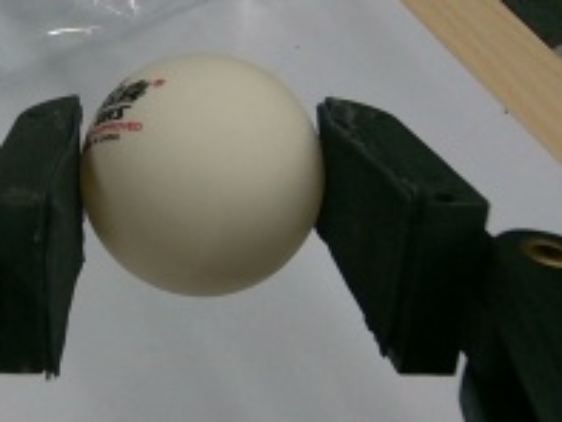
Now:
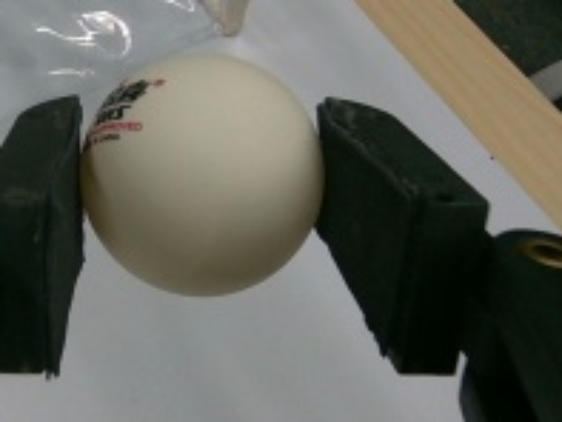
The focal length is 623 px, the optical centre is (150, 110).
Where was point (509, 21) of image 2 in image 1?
[513, 4]
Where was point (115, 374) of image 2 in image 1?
[130, 323]
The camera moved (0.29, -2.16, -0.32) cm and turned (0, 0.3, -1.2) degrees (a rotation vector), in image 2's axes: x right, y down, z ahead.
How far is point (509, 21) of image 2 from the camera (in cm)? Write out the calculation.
Match in image 1: (513, 4)
Lens distortion: small
Without the rotation = (513, 4) rotated by (0, -0.3, 1.2) degrees = (511, 12)
Shift in y = 12 − 21 = -9 px, too small to triangulate
Depth by eye ≈ 138.1 cm
